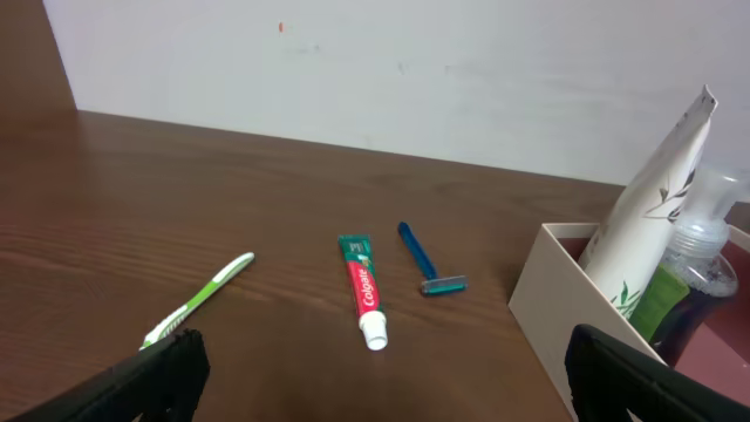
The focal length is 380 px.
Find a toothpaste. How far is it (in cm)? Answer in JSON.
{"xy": [355, 242], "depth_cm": 39.2}
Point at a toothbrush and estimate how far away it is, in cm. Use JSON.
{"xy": [238, 264], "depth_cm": 34.5}
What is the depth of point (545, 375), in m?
0.288
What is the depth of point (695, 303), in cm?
25.9
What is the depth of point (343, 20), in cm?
53.0
